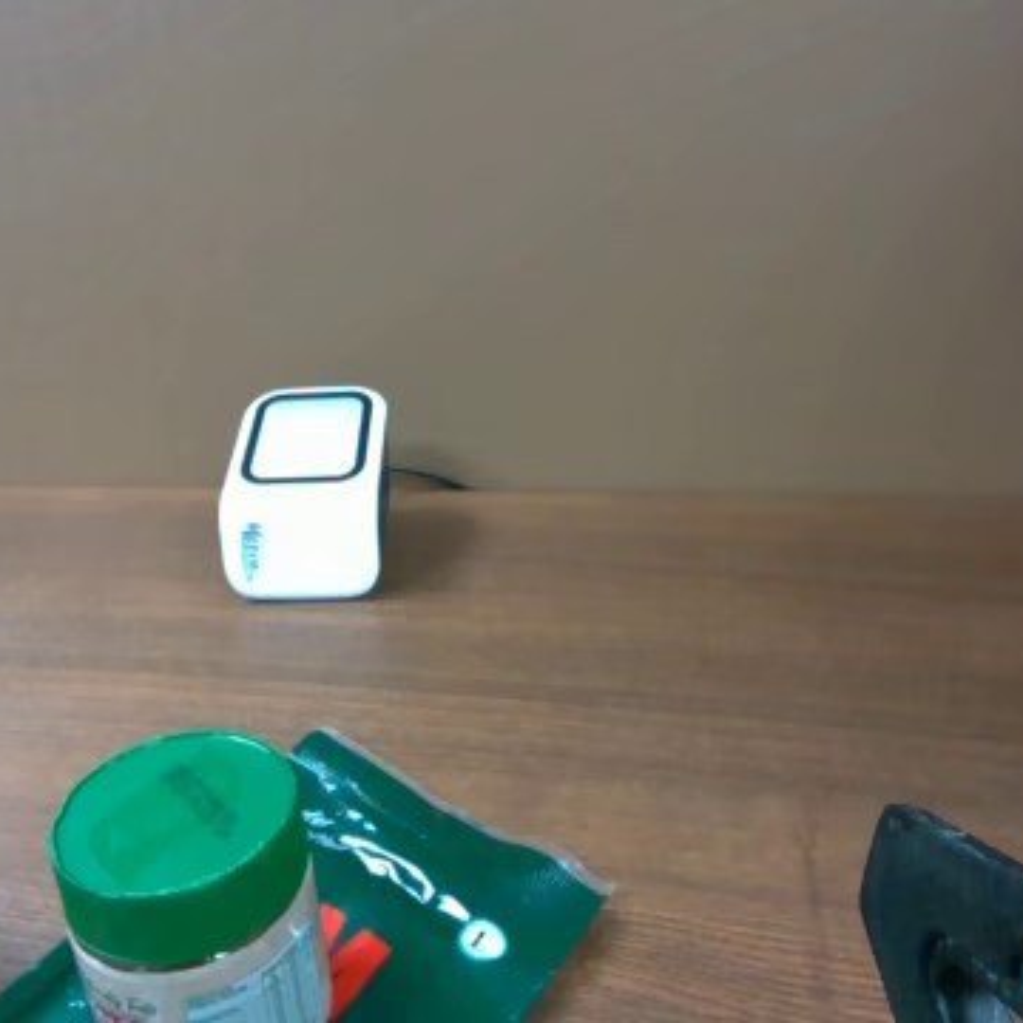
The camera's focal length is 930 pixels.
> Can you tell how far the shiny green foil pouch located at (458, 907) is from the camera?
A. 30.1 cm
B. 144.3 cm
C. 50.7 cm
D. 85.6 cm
A
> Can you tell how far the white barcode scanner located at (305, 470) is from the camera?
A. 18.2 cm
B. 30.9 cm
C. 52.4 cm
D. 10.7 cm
C
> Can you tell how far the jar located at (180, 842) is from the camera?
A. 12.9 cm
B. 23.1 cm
B
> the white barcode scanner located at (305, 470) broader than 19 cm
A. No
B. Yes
A
